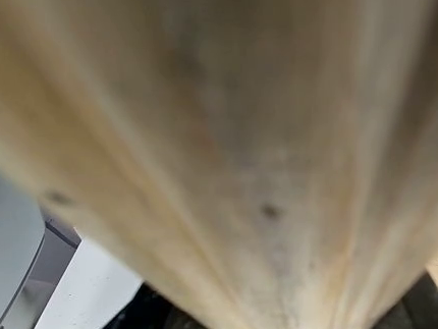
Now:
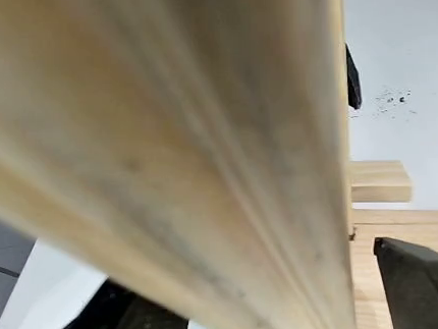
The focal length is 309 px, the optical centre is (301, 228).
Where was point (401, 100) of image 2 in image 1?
out of view
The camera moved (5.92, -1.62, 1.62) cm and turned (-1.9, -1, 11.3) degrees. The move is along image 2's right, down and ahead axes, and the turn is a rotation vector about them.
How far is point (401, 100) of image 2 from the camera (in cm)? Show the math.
In image 1: out of view, so can't triangulate
Estimated depth ~ 36.8 cm
